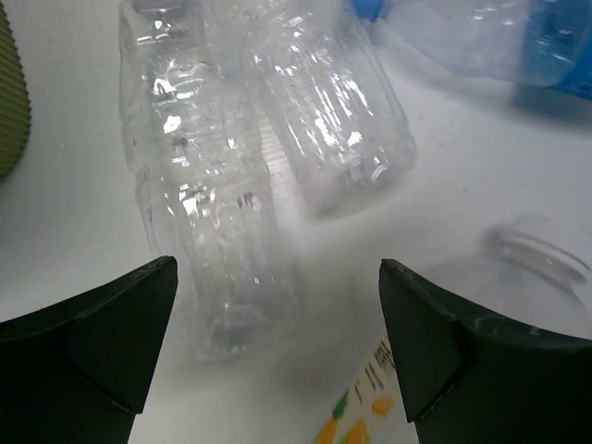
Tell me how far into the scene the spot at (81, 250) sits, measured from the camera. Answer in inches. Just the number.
8.6

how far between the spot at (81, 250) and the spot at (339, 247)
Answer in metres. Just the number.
0.157

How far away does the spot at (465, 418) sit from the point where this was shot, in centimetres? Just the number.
7.4

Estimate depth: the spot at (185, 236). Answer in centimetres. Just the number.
22.1

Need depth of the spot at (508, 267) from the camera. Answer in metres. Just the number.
0.228

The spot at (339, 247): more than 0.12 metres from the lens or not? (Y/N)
Y

